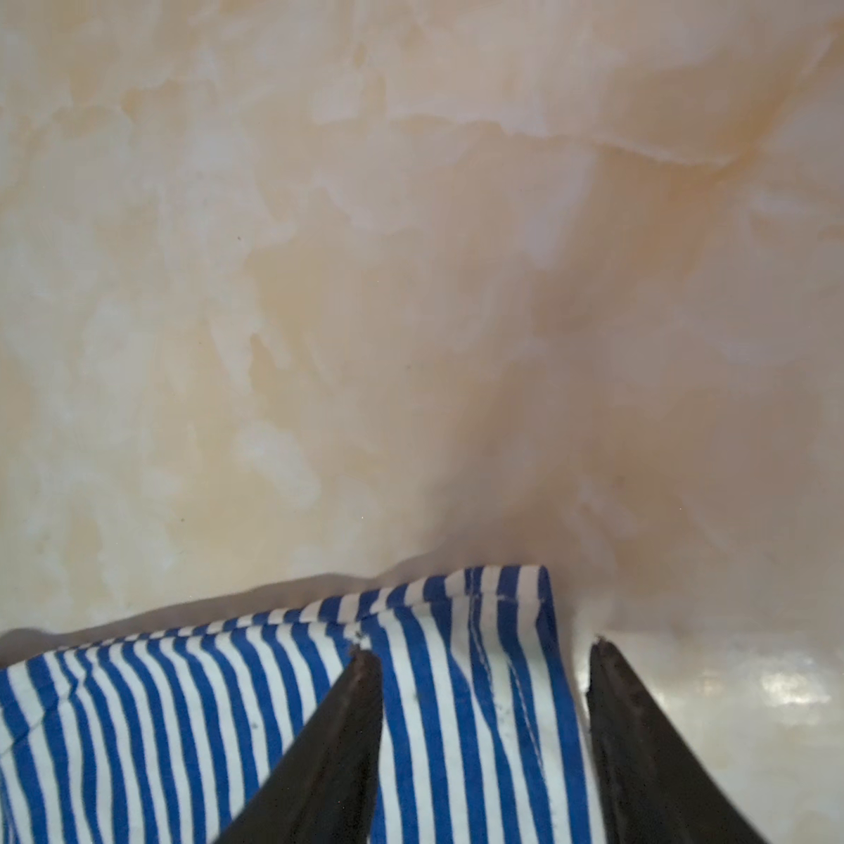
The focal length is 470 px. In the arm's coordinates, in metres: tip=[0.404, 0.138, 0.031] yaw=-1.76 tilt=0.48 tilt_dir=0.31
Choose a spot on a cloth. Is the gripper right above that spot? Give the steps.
Cloth: pixel (124, 740)
Spot straight below the gripper: (497, 627)
Gap right in the image ~ -0.112 m
Gap up in the image ~ -0.045 m
Image right, in the arm's axes = (cos(yaw), sin(yaw)) = (cos(-1.76), sin(-1.76)) = (-0.188, -0.982)
Image up, in the arm's axes = (-sin(yaw), cos(yaw)) = (0.982, -0.188)
Move = gap right * image right + gap up * image up = -0.112 * (-0.188, -0.982) + (-0.045) * (0.982, -0.188) = (-0.023, 0.118) m
Target = tip + move = (0.404, 0.138) + (-0.023, 0.118) = (0.381, 0.256) m
Distance to move = sqrt((-0.023)**2 + 0.118**2) = 0.120 m
Lined up (within 0.02 m)? 0.120 >= 0.02, so no
